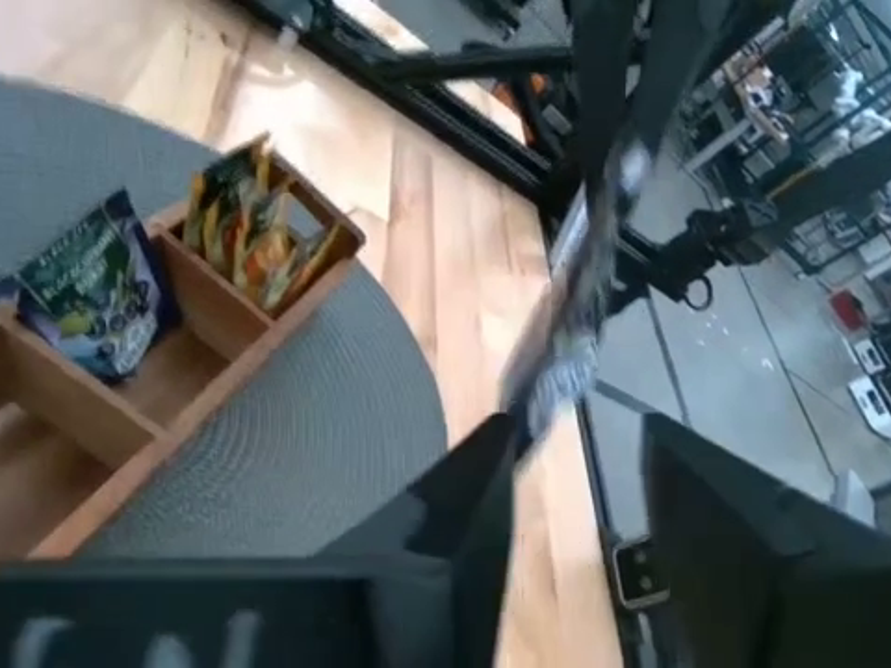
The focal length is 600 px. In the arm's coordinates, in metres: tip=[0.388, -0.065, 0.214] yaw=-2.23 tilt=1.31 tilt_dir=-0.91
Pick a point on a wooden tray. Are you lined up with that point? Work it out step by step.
Wooden tray: at (49, 442)
Where the gripper would land if lowered vertically: below the image
Gap right in the image: about -0.082 m
Gap up in the image: about 0.080 m
Image right, in the arm's axes = (cos(yaw), sin(yaw)) = (cos(-2.23), sin(-2.23)) = (-0.612, -0.790)
Image up, in the arm's axes = (-sin(yaw), cos(yaw)) = (0.790, -0.612)
Move = gap right * image right + gap up * image up = -0.082 * (-0.612, -0.790) + 0.080 * (0.790, -0.612) = (0.113, 0.016) m
New position = tip + move = (0.388, -0.065) + (0.113, 0.016) = (0.501, -0.049) m
Distance to move = sqrt(0.113^2 + 0.016^2) = 0.114 m
Lined up (within 0.02 m)? 0.114 >= 0.02, so no
